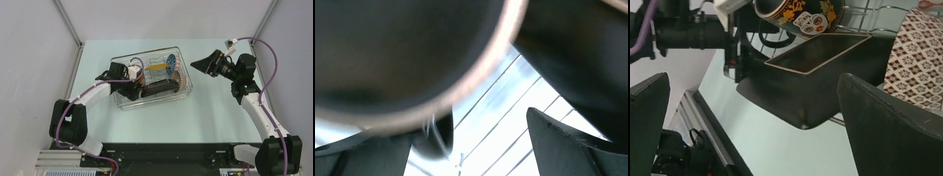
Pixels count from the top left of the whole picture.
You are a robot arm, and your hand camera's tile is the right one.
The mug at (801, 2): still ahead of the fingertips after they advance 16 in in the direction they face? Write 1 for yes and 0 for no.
0
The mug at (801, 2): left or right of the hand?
Right, that's it.
